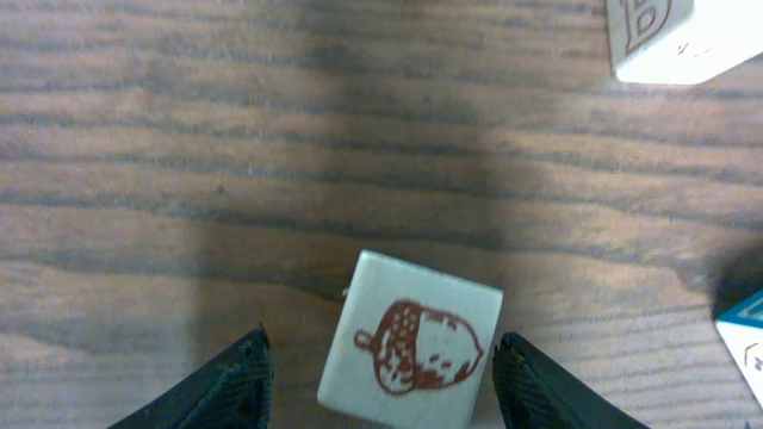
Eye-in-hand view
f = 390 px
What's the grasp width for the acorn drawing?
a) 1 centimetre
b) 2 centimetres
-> b
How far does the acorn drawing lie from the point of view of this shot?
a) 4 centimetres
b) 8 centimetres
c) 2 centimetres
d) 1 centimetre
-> b
